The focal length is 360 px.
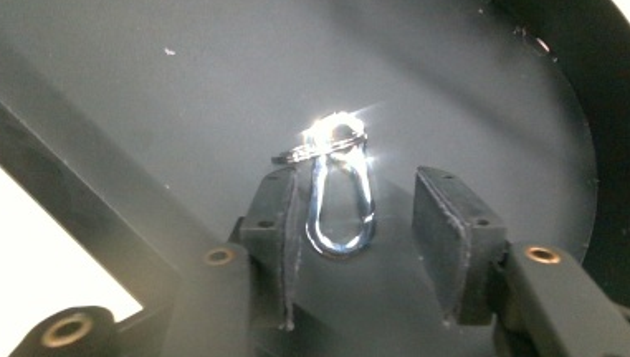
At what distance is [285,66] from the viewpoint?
0.133m

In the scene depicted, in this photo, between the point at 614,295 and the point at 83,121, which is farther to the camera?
the point at 83,121

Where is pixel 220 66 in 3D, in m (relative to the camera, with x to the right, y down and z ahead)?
(-0.035, -0.042, 0.135)

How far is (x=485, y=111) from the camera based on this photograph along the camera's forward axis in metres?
0.127

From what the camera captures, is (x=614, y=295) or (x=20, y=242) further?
(x=20, y=242)

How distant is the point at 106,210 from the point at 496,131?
14.2 centimetres

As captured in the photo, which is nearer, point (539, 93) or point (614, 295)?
point (614, 295)

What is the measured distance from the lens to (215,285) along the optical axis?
6.1 centimetres

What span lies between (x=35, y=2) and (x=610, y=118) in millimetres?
215

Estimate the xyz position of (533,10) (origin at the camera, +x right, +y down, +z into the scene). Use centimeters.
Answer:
(7.6, -5.9, 12.2)

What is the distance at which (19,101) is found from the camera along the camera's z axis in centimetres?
13.8

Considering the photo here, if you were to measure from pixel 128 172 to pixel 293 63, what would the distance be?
0.237ft

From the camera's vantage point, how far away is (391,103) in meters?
0.130

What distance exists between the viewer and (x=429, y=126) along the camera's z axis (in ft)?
0.420

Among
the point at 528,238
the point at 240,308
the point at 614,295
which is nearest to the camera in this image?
the point at 240,308

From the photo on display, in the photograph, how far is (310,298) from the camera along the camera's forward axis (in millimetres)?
122

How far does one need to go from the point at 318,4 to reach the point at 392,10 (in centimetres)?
2.8

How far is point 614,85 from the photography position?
110 mm

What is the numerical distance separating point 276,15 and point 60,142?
9.3 centimetres

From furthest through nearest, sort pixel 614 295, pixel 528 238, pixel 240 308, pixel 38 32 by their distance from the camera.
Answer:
pixel 38 32 → pixel 528 238 → pixel 614 295 → pixel 240 308

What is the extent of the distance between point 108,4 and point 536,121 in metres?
0.168

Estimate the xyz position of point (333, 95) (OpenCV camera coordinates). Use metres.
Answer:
(0.007, -0.031, 0.131)

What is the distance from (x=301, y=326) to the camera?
121mm
